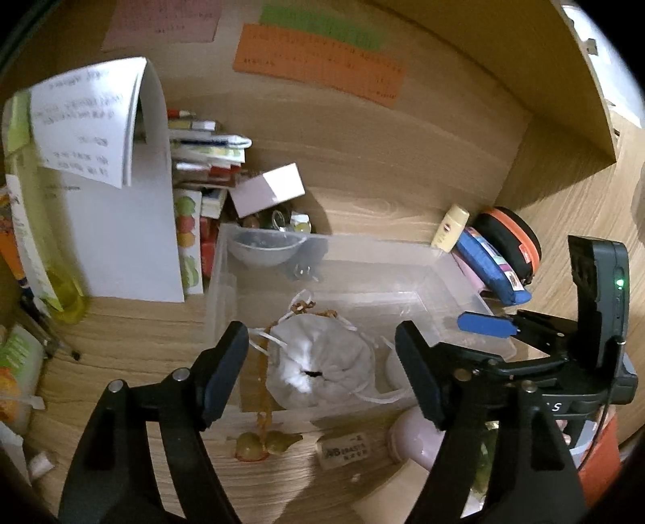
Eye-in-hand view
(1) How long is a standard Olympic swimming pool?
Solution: A standard Olympic swimming pool is 50 metres long.
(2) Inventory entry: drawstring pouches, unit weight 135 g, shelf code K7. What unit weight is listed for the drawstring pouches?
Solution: 135 g
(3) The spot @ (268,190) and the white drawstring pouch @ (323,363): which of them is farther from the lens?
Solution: The spot @ (268,190).
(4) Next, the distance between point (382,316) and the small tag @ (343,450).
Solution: ~163 millimeters.
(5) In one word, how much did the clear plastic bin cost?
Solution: Unknown
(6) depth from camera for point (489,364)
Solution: ~118 millimeters.
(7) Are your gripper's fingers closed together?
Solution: No, they're apart.
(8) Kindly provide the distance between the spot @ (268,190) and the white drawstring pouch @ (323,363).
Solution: ~171 millimeters.
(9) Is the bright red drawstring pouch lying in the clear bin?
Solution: The drawstring pouch in the clear bin is white, not red.
